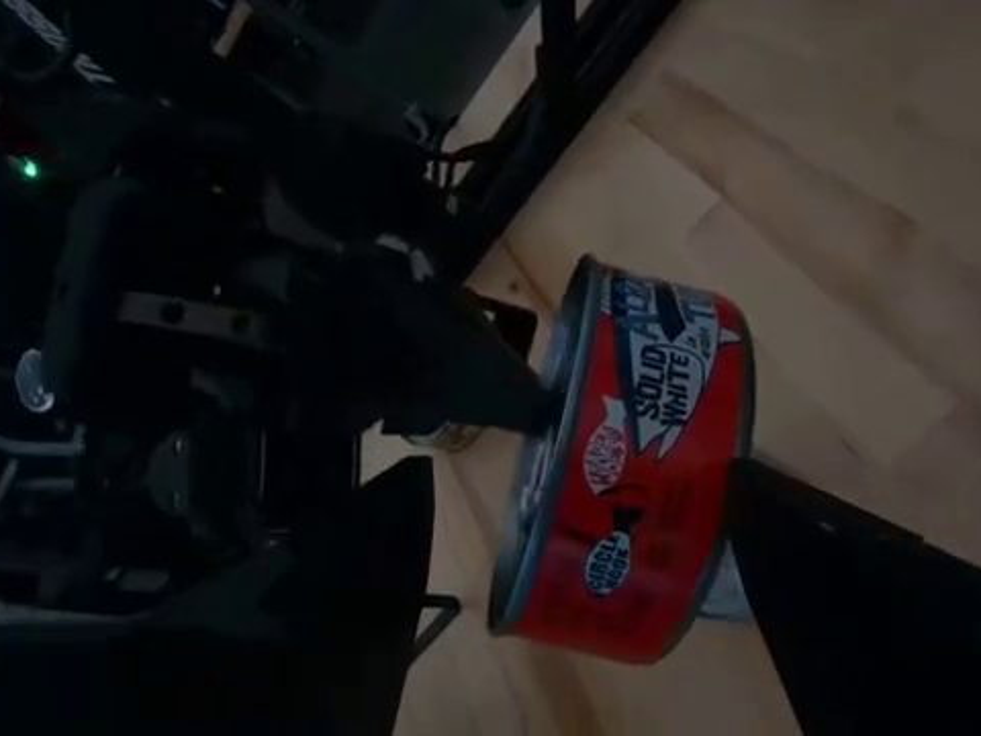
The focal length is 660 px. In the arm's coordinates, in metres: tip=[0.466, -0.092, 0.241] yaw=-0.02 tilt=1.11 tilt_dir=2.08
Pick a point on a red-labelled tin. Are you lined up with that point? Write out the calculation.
Red-labelled tin: at (610, 559)
Where the gripper would land if lowered vertically: (717, 533)
Gap right in the picture: about -0.019 m
Gap up in the picture: about -0.003 m
Picture right, in the arm's axes = (cos(yaw), sin(yaw)) = (cos(-0.02), sin(-0.02)) = (1.000, -0.020)
Picture up, in the arm's axes = (-sin(yaw), cos(yaw)) = (0.020, 1.000)
Move = gap right * picture right + gap up * picture up = -0.019 * (1.000, -0.020) + (-0.003) * (0.020, 1.000) = (-0.019, -0.003) m
Target = tip + move = (0.466, -0.092) + (-0.019, -0.003) = (0.447, -0.095) m
Length of the move = sqrt((-0.019)^2 + (-0.003)^2) = 0.019 m
Lined up (within 0.02 m)? 0.019 < 0.02, so yes
